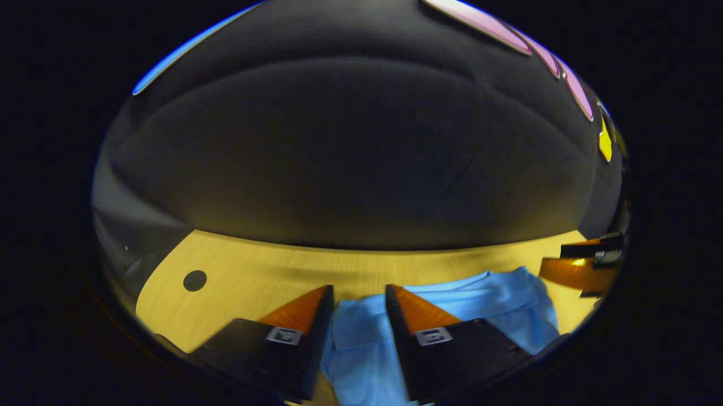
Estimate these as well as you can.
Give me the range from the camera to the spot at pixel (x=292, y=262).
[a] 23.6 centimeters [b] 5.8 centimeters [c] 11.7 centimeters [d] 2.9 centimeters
a
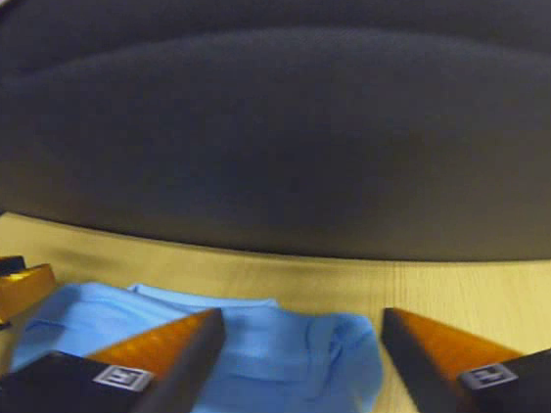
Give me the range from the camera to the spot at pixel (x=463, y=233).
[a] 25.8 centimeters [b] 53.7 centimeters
a
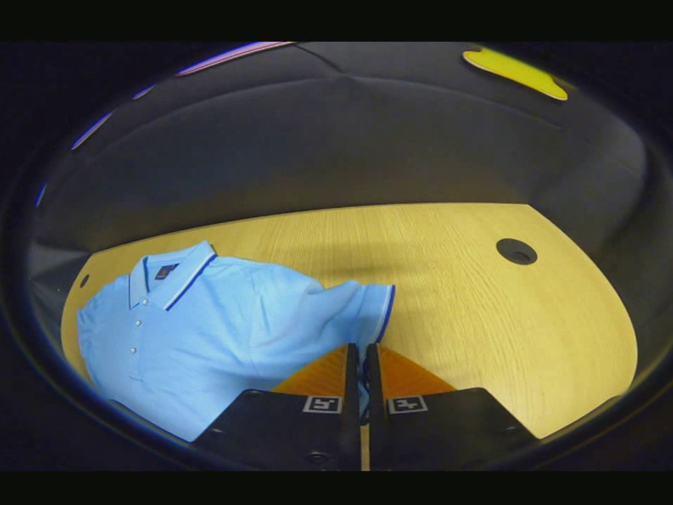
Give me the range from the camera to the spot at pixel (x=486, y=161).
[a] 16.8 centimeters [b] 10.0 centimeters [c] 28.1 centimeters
c
